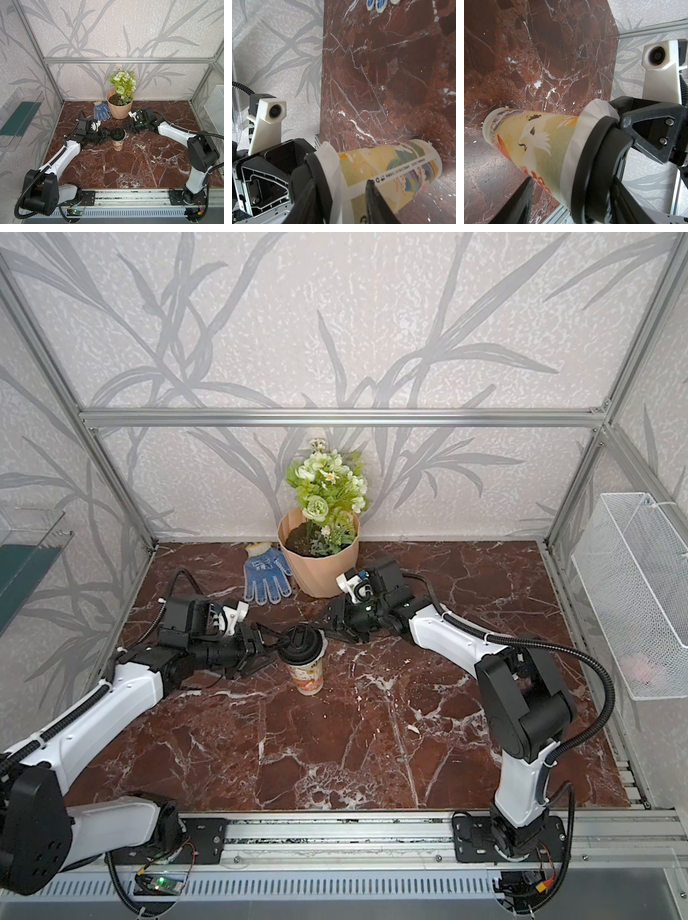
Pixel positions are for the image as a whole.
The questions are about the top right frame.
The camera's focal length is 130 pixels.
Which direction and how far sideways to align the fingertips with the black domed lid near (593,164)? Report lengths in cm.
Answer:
right 1.6
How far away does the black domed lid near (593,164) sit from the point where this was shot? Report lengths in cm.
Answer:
7.8
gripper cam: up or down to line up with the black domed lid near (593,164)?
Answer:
up
